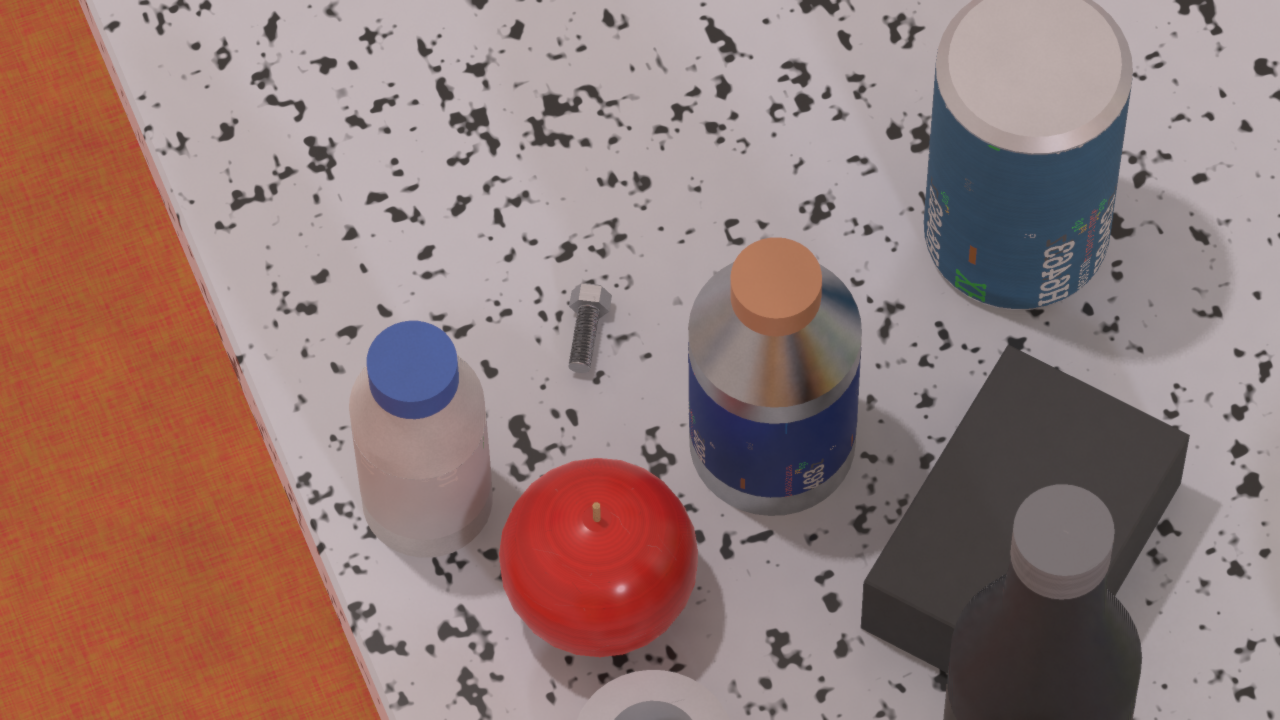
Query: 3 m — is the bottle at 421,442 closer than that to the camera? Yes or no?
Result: yes
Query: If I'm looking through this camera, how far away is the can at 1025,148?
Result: 1.76 m
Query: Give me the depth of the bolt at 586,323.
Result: 1.85 m
